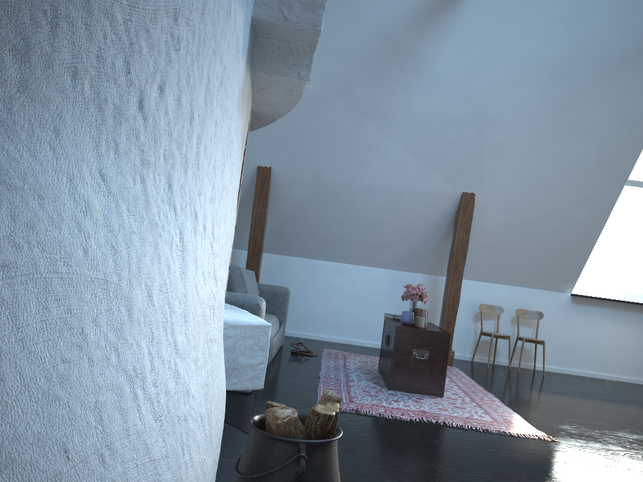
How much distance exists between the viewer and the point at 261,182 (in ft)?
19.8

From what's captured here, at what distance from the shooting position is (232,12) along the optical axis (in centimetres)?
127

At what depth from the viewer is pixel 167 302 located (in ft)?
3.22

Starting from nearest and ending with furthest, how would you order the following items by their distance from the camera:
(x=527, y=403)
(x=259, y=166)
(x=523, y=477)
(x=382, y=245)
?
(x=523, y=477)
(x=527, y=403)
(x=259, y=166)
(x=382, y=245)

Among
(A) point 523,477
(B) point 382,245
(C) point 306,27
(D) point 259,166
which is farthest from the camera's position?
(B) point 382,245

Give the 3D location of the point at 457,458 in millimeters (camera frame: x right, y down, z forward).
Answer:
(676, 1081, 2767)

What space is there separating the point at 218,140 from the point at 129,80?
0.35 meters

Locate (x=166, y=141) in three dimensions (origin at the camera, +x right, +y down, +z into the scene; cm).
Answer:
(-29, -19, 105)

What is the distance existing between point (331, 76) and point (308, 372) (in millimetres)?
2775

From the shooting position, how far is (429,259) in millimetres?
6566

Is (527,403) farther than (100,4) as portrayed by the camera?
Yes

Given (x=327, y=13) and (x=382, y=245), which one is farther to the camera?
(x=382, y=245)

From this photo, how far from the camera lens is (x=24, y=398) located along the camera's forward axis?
620 mm

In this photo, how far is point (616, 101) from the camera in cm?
522

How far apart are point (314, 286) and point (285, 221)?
0.88 metres

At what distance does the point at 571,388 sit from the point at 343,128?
11.4 ft

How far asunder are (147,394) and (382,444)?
2.23m

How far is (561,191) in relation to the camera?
19.2 ft

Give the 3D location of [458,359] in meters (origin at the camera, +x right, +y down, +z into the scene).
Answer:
(1.62, 1.40, 6.57)

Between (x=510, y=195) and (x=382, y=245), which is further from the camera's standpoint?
(x=382, y=245)

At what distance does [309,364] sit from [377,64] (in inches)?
112

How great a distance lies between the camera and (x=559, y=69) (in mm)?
5086

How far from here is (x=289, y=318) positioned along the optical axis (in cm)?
671
